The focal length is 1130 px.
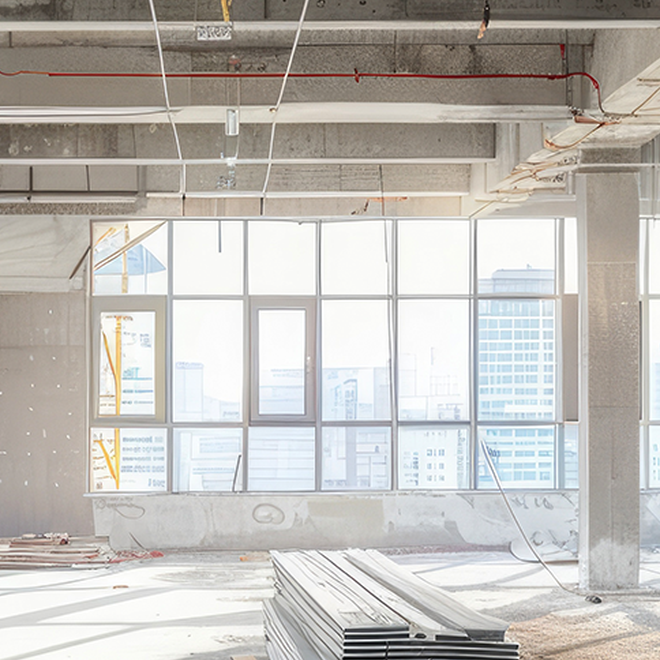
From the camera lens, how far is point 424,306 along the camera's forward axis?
753 inches

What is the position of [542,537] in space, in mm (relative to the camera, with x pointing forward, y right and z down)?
(17523, 3238, 3193)

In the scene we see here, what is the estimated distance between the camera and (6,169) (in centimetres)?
1437

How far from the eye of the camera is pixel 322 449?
61.7ft

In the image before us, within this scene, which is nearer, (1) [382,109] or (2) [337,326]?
(1) [382,109]

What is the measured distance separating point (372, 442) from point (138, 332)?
170 inches

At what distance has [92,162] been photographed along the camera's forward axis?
12745mm

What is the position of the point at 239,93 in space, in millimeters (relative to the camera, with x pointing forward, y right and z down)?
(10850, -876, -2274)

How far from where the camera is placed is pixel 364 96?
10.9 meters

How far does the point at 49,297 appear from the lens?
56.8 ft

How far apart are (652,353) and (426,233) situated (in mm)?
4350

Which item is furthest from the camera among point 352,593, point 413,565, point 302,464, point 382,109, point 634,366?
point 302,464

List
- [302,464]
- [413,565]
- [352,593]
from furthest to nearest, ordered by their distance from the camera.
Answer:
[302,464] > [413,565] > [352,593]

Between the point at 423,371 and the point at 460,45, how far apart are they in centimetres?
884

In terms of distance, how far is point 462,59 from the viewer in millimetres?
10976

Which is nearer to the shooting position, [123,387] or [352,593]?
[352,593]

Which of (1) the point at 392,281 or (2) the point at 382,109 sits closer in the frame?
(2) the point at 382,109

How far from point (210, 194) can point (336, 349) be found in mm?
5310

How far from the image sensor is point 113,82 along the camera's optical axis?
10.5 metres

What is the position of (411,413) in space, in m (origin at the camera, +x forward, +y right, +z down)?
(19.08, 1.35, 1.41)

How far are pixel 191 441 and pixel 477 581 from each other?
5.98 metres

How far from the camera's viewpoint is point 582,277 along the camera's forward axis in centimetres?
1340

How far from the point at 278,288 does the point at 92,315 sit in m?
3.14
